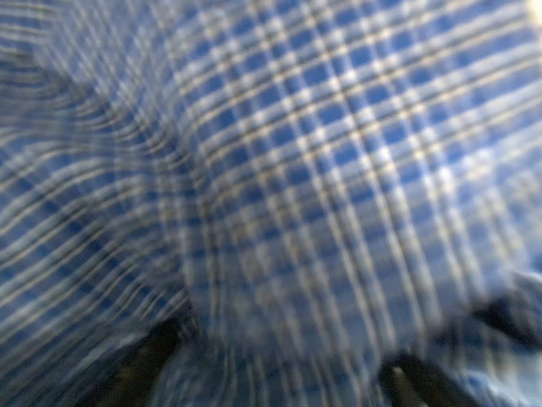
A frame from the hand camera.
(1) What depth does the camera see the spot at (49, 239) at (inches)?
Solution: approx. 3.1 inches
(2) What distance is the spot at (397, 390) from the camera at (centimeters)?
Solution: approx. 7.0 centimeters
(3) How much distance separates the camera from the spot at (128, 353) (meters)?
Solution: approx. 0.077 meters
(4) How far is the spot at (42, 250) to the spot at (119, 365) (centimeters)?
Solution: approx. 4.4 centimeters
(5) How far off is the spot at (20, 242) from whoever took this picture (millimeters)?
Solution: approx. 76 millimeters
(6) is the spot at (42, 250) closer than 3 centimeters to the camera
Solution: no
